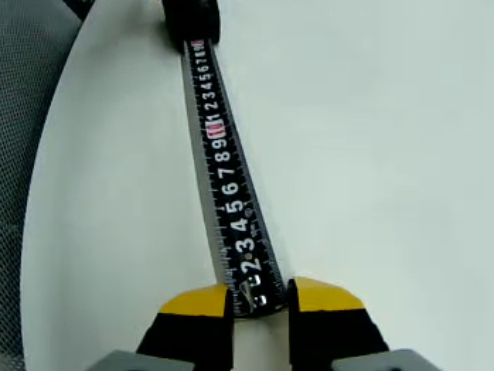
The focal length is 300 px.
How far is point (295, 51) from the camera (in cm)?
23.6
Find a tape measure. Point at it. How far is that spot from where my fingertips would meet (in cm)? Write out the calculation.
Where the fingertips would meet: at (273, 279), depth ≈ 12.5 cm
Tape measure: at (235, 227), depth ≈ 13.4 cm
Ahead = object depth - fingertip depth = 13.4 - 12.5 = 0.9 cm
Right of the fingertips ≈ -1.7 cm
Down from the fingertips ≈ -2.3 cm
Straight-line distance = √(ahead² + right² + down²) = √(0.9² + (-1.7)² + (-2.3)²) = 3.0 cm
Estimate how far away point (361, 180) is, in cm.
16.1
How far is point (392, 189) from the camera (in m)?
0.16
